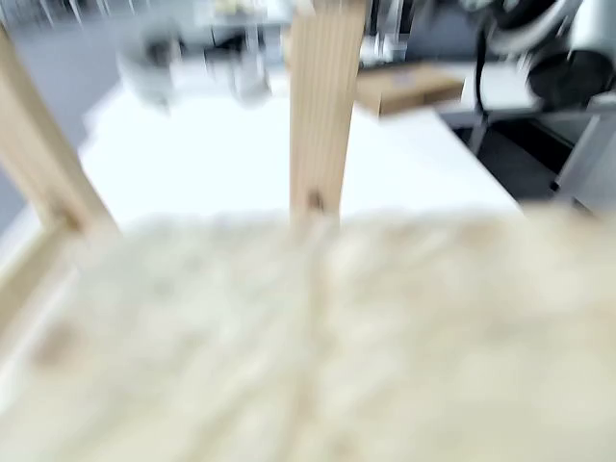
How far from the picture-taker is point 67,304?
0.10 meters

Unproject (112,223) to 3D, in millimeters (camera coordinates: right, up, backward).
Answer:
(-94, 10, -129)

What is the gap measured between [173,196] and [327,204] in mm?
351

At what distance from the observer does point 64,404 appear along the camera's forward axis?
0.08 metres

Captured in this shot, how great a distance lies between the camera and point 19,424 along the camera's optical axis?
7.8cm

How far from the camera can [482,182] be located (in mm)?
467

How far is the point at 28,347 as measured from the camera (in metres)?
0.10

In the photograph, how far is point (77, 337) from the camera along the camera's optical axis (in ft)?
0.33

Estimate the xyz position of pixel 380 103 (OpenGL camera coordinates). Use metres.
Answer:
(0.115, 0.297, -0.608)

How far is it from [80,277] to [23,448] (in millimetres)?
57

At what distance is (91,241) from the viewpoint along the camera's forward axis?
0.398 ft

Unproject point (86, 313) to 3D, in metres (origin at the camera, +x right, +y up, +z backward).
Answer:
(-0.087, -0.025, -0.106)

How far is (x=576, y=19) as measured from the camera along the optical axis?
9.27 inches

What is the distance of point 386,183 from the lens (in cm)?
45.3
